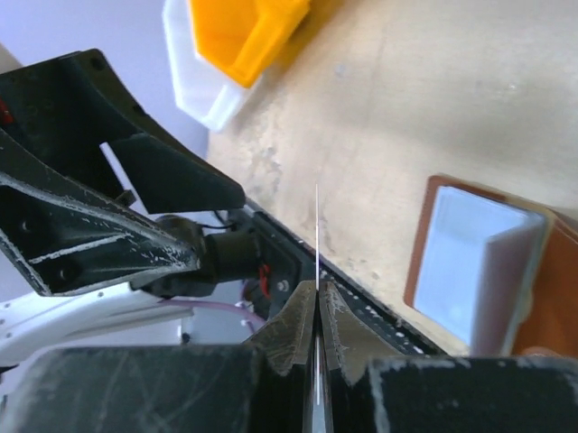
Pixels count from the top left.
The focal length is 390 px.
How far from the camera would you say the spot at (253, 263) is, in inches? 19.4 inches.
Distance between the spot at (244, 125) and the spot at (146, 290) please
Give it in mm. 252 millimetres.
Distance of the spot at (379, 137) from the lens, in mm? 317 millimetres.
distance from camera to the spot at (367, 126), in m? 0.330 metres.
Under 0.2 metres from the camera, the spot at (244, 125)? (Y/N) N.
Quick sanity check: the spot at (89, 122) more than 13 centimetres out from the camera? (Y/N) Y.
